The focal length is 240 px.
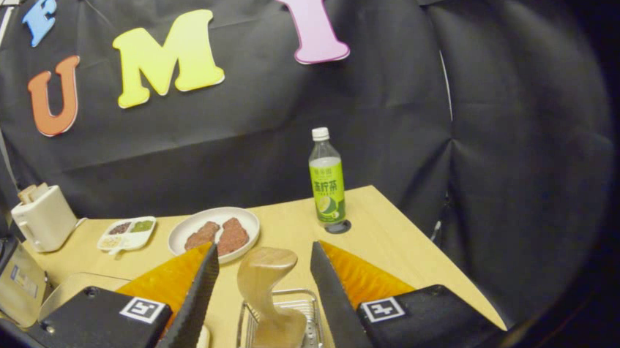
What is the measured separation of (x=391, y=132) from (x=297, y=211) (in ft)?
1.351

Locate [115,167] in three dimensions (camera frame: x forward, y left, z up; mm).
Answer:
(554, 604, 10)

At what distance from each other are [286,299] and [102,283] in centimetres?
38.6

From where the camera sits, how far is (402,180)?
0.779 m

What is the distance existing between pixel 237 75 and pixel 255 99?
0.094 meters

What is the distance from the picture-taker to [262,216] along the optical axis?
0.541m

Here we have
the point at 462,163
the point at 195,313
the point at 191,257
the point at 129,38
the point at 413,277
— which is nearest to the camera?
the point at 195,313

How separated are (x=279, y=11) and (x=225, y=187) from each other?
24.61 inches

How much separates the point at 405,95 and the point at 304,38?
36.6 cm

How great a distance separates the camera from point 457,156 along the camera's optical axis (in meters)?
0.737

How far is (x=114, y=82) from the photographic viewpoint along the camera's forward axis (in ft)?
1.558

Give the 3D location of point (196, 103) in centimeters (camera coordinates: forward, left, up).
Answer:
(57.3, 31.1, 22.3)

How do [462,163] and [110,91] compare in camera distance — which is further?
[462,163]

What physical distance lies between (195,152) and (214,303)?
0.486m

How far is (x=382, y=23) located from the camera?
57.9 centimetres

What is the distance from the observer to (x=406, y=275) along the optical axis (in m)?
0.310

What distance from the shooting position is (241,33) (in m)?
0.532

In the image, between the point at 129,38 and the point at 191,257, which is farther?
the point at 129,38

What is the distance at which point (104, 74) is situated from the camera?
45.2 cm

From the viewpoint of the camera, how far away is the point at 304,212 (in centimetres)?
53.9

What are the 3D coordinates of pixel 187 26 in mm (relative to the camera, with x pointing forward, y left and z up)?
(490, 338, 492)

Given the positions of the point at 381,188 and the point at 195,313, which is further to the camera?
the point at 381,188

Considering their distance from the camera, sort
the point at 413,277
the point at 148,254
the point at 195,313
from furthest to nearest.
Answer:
the point at 148,254 > the point at 413,277 > the point at 195,313
